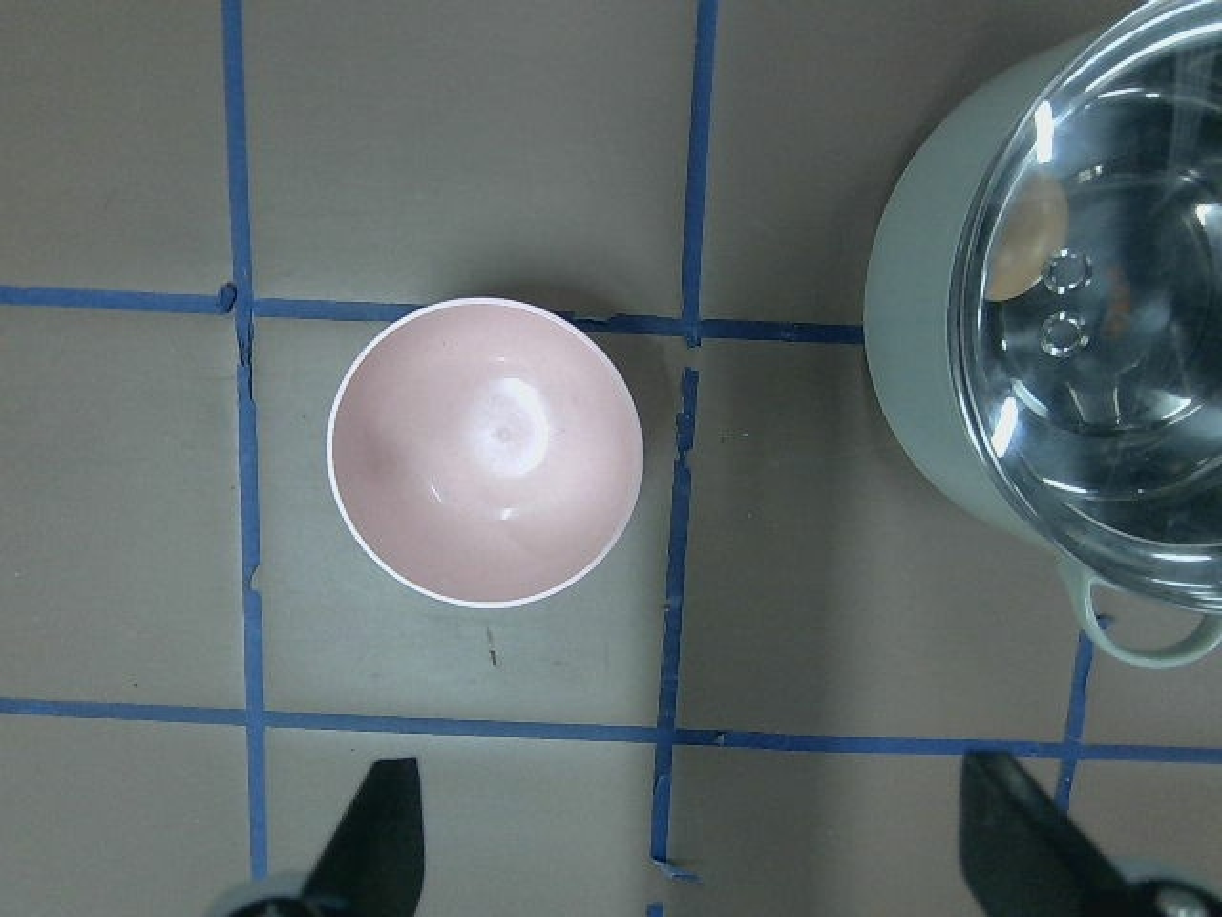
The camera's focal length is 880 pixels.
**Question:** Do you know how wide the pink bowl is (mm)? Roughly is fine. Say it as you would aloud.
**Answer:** one hundred forty-eight millimetres

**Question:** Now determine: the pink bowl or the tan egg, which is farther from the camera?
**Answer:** the pink bowl

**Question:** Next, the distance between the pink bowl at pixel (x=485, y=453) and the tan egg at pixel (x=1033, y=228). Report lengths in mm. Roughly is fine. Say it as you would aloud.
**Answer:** two hundred eighty-seven millimetres

